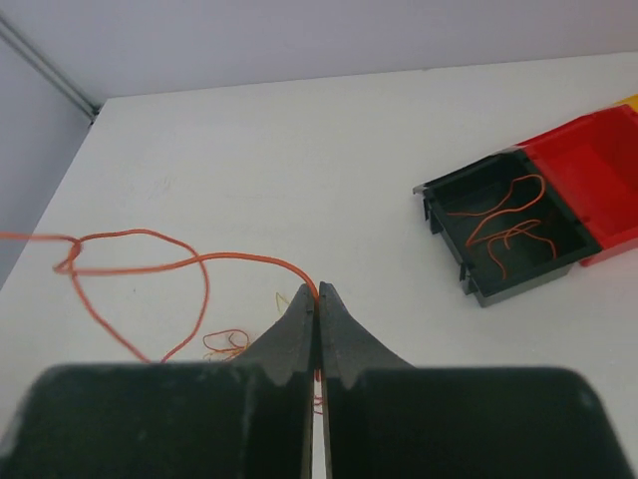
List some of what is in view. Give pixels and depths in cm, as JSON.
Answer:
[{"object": "red bin", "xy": [587, 165], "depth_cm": 47.9}, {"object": "black bin", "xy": [503, 235], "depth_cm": 47.1}]

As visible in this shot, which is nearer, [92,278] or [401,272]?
[401,272]

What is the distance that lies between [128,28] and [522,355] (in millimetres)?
797

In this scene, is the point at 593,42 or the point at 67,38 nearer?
the point at 593,42

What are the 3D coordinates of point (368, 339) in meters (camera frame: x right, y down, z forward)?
(0.011, 0.022, 0.091)

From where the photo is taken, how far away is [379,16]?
572 millimetres

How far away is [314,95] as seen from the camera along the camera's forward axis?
0.683m

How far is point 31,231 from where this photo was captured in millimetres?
806

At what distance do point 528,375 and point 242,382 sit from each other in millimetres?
24

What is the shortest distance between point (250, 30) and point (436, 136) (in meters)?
0.351

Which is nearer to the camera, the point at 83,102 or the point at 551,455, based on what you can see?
the point at 551,455

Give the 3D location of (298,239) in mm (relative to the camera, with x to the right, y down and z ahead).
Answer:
(-31, -7, 555)

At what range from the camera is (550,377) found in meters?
0.033

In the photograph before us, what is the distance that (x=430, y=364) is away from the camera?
0.433 meters

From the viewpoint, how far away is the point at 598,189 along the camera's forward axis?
46.2cm

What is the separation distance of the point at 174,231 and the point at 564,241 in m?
0.542

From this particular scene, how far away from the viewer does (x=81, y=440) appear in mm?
30

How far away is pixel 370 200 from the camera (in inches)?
21.73
